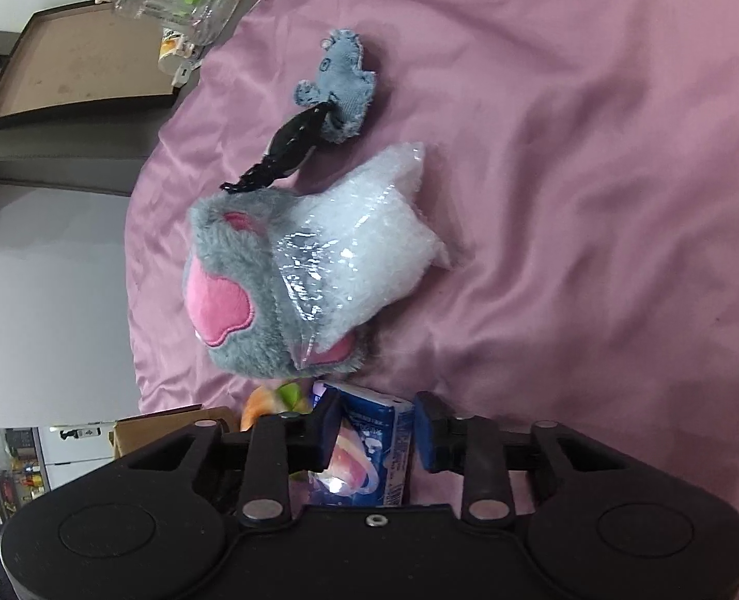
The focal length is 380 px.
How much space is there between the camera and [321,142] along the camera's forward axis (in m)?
0.20

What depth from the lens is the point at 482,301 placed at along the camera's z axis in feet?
0.43

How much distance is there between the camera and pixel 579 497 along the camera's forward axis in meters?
0.05

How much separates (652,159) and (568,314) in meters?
0.06

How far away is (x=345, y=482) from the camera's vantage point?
0.14 m

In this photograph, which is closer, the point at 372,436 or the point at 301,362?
the point at 372,436

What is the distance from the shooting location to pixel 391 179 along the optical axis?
0.431 feet

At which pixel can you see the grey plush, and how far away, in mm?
[246,282], 143 mm

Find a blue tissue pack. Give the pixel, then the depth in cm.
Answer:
(371, 445), 13.4 cm

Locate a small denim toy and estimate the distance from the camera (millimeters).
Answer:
(340,84), 166 millimeters

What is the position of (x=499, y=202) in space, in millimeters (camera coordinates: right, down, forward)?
(45, -34, 126)

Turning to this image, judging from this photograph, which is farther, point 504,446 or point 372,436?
point 372,436

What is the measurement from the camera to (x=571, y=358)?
0.11m

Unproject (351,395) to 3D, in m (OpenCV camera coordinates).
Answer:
(-0.007, 0.036, 0.142)

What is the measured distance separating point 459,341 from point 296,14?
0.24 metres

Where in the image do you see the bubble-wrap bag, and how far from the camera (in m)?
(366, 244), 0.133 m

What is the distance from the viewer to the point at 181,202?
0.35 metres

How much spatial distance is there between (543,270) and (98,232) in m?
1.64

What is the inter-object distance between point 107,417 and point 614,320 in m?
1.57

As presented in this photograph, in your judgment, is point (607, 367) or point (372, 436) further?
point (372, 436)

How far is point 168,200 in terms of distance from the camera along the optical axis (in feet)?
1.25
